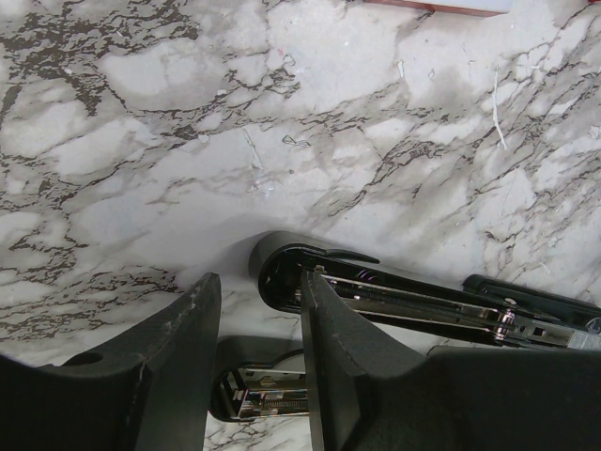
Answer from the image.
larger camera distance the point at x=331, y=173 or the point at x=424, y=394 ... the point at x=331, y=173
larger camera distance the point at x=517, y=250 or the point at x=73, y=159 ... the point at x=517, y=250
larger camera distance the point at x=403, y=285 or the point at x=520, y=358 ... the point at x=403, y=285
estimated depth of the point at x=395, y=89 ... 177mm
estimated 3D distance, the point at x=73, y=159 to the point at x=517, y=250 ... 238mm
